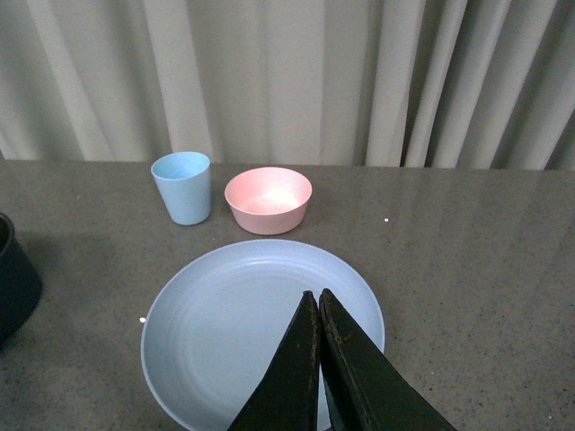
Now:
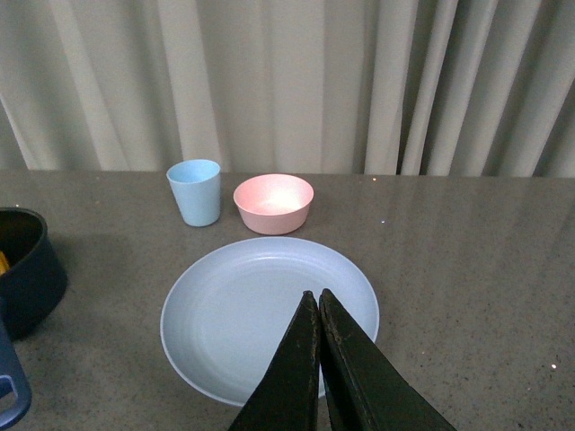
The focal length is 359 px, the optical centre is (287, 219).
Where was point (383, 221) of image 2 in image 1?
[386, 219]
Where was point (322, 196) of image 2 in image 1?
[320, 190]
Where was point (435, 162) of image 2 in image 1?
[442, 153]
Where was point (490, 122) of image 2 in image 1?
[502, 111]
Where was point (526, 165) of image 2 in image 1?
[539, 156]
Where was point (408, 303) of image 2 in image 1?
[415, 315]
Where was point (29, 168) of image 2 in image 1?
[5, 157]
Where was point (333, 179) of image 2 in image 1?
[333, 171]
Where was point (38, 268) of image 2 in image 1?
[4, 279]
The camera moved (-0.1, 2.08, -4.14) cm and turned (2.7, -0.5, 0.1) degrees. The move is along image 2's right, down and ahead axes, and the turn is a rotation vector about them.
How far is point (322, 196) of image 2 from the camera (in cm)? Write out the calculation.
In image 1: (320, 190)
Lens distortion: small
Without the rotation = (320, 190) rotated by (-2.7, 0.5, -0.1) degrees = (323, 207)
Disparity in y = 207 - 196 = 11 px
Pixels from centre = 207 - 219 = -12 px
Depth = (focal length · move down - pixels from centre · move ahead) / disparity = (359 · 2.08 - (-12) · (-4.14)) / 11 = (746.72 - 49.68) / 11 = 697.04 / 11 = 63.4 cm
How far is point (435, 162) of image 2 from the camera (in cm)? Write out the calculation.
In image 1: (442, 153)
Lens distortion: small
Without the rotation = (442, 153) rotated by (-2.7, 0.5, -0.1) degrees = (444, 170)
Disparity in x = 444 - 435 = 9 px, too small to triangulate
Estimated depth ≈ 66.9 cm
